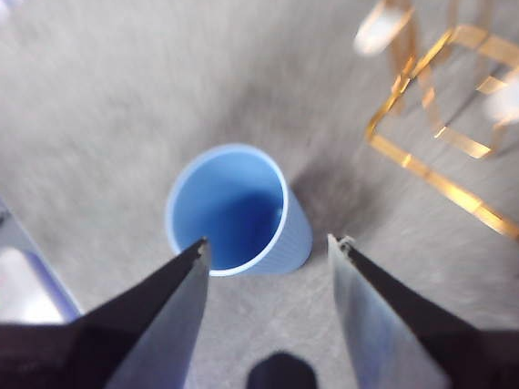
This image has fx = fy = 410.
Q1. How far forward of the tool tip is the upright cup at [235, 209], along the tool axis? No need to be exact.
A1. 7 in

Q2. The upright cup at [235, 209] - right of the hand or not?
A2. nope

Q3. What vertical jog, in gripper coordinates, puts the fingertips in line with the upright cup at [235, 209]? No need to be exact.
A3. down: 3 in

